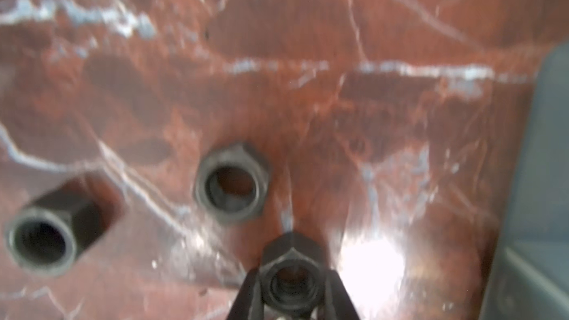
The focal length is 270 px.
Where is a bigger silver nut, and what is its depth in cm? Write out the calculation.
Position in the image: (301, 297)
Edges: (259, 268), (324, 278)
Size in pixels = √((324 − 259)² + (278 − 268)²) = 66 px
Physical size ≈ 2.1 cm
Distance = focal length × physical size ÷ size in pixels = 270 × 2.1 ÷ 66 = 8.6 cm
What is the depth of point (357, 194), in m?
0.093
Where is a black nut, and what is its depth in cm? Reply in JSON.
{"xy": [225, 176], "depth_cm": 8.9}
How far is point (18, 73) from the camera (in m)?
0.080
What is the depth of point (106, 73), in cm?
8.1
